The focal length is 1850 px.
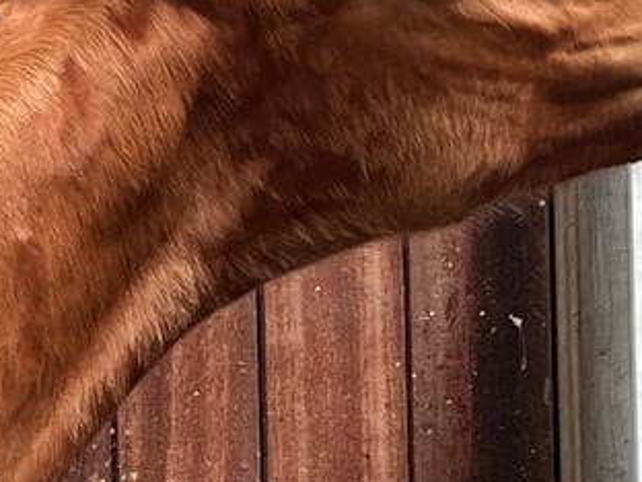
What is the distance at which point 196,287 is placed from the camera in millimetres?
1483

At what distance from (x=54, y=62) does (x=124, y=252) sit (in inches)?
6.1

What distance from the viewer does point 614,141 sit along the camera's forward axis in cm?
155

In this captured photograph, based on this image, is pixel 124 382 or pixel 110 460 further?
pixel 110 460

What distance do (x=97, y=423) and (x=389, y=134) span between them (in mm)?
325

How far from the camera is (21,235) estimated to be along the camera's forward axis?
1.36 meters

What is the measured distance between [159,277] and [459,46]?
0.30 meters

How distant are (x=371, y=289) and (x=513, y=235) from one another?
20 centimetres

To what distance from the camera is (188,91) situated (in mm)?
1429

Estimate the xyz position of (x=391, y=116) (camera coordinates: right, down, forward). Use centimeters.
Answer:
(6, -10, 148)

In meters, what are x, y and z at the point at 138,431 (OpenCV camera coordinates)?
(-0.22, 0.23, 2.28)

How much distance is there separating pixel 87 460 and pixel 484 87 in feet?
3.13

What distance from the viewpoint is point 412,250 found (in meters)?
2.33

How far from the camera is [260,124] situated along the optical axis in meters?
1.47

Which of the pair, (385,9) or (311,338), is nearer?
(385,9)

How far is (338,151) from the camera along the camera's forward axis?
4.86 ft

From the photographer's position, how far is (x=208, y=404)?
2.30m

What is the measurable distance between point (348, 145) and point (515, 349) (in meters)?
0.96

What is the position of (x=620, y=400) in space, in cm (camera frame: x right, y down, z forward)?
(37, 20, 232)

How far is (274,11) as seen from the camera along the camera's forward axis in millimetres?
1438

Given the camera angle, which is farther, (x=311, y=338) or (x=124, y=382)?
(x=311, y=338)
